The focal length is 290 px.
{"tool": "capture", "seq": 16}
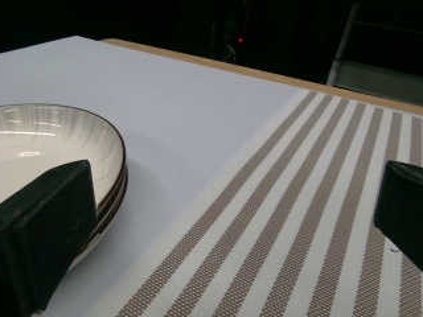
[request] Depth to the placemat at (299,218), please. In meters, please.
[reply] Maybe 0.222 m.
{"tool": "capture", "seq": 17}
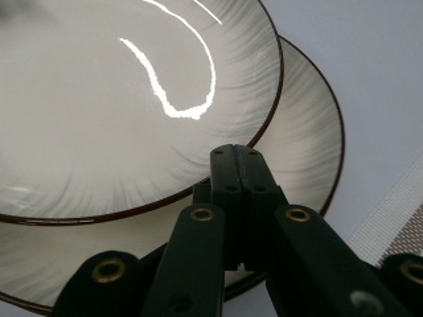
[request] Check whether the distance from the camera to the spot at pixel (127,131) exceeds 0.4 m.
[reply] no
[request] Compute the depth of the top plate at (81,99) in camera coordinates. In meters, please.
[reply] 0.183 m or so.
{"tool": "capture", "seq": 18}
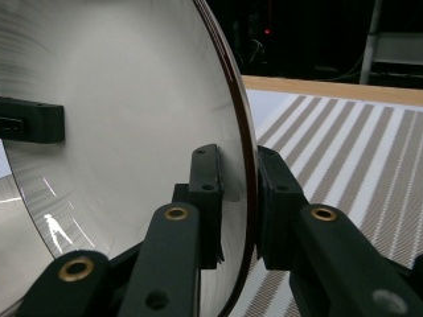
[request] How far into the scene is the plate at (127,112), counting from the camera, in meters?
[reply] Close to 0.148 m.
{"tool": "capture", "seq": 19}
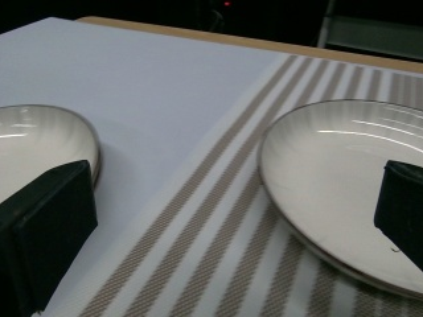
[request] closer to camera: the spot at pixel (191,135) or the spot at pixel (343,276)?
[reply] Closer: the spot at pixel (343,276)
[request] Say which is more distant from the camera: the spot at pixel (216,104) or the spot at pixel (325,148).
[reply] The farther one is the spot at pixel (216,104).
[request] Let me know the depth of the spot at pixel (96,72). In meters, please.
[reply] Somewhere near 0.391 m.
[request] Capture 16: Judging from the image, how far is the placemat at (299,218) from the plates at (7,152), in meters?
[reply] It comes to 0.251 m.
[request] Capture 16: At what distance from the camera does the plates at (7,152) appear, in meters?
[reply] 0.245 m.
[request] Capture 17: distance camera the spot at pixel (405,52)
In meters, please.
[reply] Its depth is about 0.233 m.
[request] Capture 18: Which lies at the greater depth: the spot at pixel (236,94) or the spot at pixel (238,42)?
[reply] The spot at pixel (238,42) sits farther back.
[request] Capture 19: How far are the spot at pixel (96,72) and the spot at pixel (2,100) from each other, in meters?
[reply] ~0.118 m
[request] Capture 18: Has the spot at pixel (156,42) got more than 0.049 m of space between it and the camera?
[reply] yes
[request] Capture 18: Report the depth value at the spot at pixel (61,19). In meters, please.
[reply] Depth: 0.143 m.
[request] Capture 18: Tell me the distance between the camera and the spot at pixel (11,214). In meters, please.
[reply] Depth: 0.297 m.
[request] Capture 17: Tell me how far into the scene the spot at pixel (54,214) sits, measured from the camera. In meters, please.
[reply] About 0.123 m from the camera.
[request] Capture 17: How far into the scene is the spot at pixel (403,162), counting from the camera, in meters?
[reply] It's about 0.163 m away.
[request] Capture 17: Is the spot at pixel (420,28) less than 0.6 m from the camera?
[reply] yes
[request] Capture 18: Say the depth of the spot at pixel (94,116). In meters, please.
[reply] I'd estimate 0.163 m.
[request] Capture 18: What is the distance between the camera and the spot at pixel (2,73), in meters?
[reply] Looks like 0.166 m.
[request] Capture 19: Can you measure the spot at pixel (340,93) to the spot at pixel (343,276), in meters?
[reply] Roughly 0.230 m.
